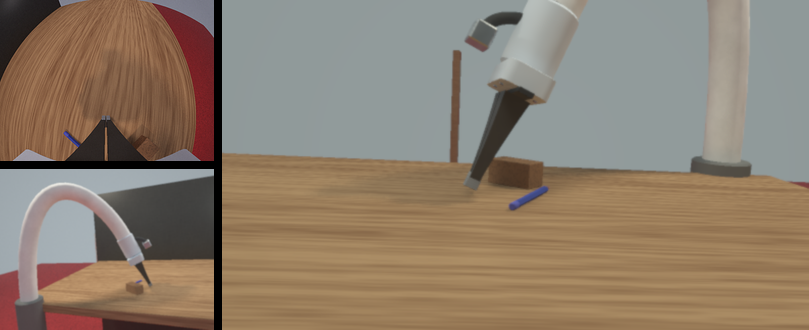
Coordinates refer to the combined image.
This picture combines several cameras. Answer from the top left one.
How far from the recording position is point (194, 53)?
112.0 cm

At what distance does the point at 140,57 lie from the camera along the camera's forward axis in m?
0.199

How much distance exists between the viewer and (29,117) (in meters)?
0.151

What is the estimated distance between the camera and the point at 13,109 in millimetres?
161

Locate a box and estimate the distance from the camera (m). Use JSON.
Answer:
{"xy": [146, 147], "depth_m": 0.094}

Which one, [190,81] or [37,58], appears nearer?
[190,81]

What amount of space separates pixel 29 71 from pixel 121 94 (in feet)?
0.993

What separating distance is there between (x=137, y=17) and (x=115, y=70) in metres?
0.291

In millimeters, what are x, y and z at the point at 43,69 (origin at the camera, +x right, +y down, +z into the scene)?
(-185, -32, 212)

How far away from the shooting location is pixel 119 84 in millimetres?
174

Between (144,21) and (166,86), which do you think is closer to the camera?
(166,86)

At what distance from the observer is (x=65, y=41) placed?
25.5cm

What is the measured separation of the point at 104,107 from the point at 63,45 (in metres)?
0.229

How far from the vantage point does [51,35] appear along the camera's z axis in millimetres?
298

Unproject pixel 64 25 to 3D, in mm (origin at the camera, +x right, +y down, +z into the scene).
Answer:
(-194, -251, 319)

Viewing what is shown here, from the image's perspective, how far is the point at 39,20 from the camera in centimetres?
42.3

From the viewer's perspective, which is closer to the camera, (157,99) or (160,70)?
(157,99)

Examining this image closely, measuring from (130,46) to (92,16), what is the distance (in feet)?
0.835
